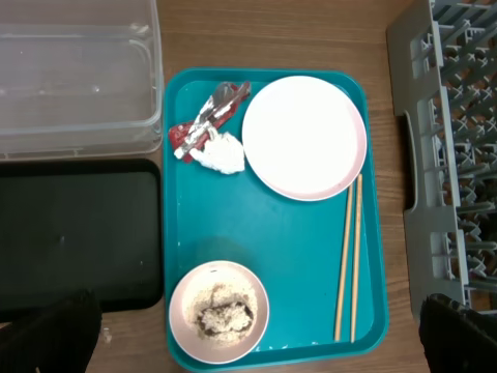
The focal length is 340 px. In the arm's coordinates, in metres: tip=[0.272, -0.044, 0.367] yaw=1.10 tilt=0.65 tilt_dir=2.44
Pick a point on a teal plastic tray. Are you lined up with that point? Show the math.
Teal plastic tray: at (232, 222)
Spot straight below the gripper: (213, 261)
Error right in the picture ~ 0.026 m
Error up in the picture ~ 0.052 m
Picture right, in the arm's axes = (cos(yaw), sin(yaw)) = (cos(1.10), sin(1.10)) = (0.454, 0.891)
Picture up, in the arm's axes = (-sin(yaw), cos(yaw)) = (-0.891, 0.454)
Move = error right * picture right + error up * picture up = 0.026 * (0.454, 0.891) + 0.052 * (-0.891, 0.454) = (-0.035, 0.047) m
New position = tip + move = (0.272, -0.044) + (-0.035, 0.047) = (0.237, 0.003) m
Length of the move = sqrt((-0.035)**2 + 0.047**2) = 0.059 m
Lined up (within 0.02 m)? 0.059 >= 0.02, so no
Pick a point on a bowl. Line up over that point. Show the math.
Bowl: at (221, 270)
Spot straight below the gripper: (213, 261)
Error right in the picture ~ 0.011 m
Error up in the picture ~ -0.012 m
Picture right, in the arm's axes = (cos(yaw), sin(yaw)) = (cos(1.10), sin(1.10)) = (0.454, 0.891)
Picture up, in the arm's axes = (-sin(yaw), cos(yaw)) = (-0.891, 0.454)
Move = error right * picture right + error up * picture up = 0.011 * (0.454, 0.891) + (-0.012) * (-0.891, 0.454) = (0.016, 0.004) m
New position = tip + move = (0.272, -0.044) + (0.016, 0.004) = (0.288, -0.040) m
Length of the move = sqrt(0.016**2 + 0.004**2) = 0.016 m
Lined up before moving (within 0.02 m)? 0.016 < 0.02, so yes
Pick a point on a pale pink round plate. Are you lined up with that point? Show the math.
Pale pink round plate: at (303, 124)
Spot straight below the gripper: (213, 261)
Error right in the picture ~ 0.129 m
Error up in the picture ~ 0.199 m
Picture right, in the arm's axes = (cos(yaw), sin(yaw)) = (cos(1.10), sin(1.10)) = (0.454, 0.891)
Picture up, in the arm's axes = (-sin(yaw), cos(yaw)) = (-0.891, 0.454)
Move = error right * picture right + error up * picture up = 0.129 * (0.454, 0.891) + 0.199 * (-0.891, 0.454) = (-0.119, 0.205) m
New position = tip + move = (0.272, -0.044) + (-0.119, 0.205) = (0.153, 0.161) m
Length of the move = sqrt((-0.119)**2 + 0.205**2) = 0.237 m
Lined up (within 0.02 m)? 0.237 >= 0.02, so no
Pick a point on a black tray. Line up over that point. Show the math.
Black tray: at (46, 228)
Spot straight below the gripper: (213, 261)
Error right in the picture ~ -0.214 m
Error up in the picture ~ 0.038 m
Picture right, in the arm's axes = (cos(yaw), sin(yaw)) = (cos(1.10), sin(1.10)) = (0.454, 0.891)
Picture up, in the arm's axes = (-sin(yaw), cos(yaw)) = (-0.891, 0.454)
Move = error right * picture right + error up * picture up = -0.214 * (0.454, 0.891) + 0.038 * (-0.891, 0.454) = (-0.131, -0.173) m
New position = tip + move = (0.272, -0.044) + (-0.131, -0.173) = (0.141, -0.217) m
Length of the move = sqrt((-0.131)**2 + (-0.173)**2) = 0.217 m
Lined up before moving (within 0.02 m)? 0.217 >= 0.02, so no
